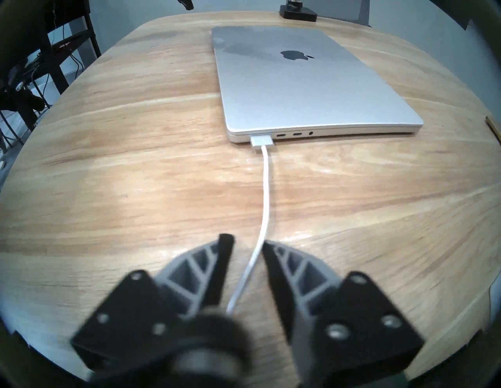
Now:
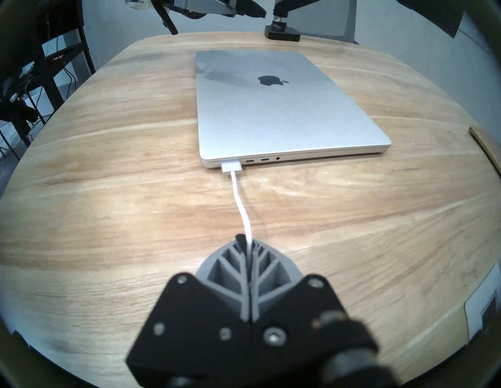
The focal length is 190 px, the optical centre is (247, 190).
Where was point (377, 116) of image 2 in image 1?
[404, 97]
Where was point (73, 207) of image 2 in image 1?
[87, 185]
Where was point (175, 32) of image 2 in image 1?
[191, 7]
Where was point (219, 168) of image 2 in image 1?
[248, 143]
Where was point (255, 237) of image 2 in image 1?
[291, 217]
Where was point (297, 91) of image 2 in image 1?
[324, 66]
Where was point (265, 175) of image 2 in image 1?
[298, 151]
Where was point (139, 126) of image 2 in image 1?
[156, 101]
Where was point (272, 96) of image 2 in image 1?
[297, 70]
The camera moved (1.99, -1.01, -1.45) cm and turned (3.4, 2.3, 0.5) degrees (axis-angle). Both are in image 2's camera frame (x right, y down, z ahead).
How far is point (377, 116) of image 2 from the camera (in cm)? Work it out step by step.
Same point in image 1: (404, 97)
Lens distortion: too large to triangulate
Estimated depth ≈ 27.2 cm
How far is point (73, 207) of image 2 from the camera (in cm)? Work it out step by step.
Same point in image 1: (87, 185)
Lens distortion: too large to triangulate
Estimated depth ≈ 14.8 cm
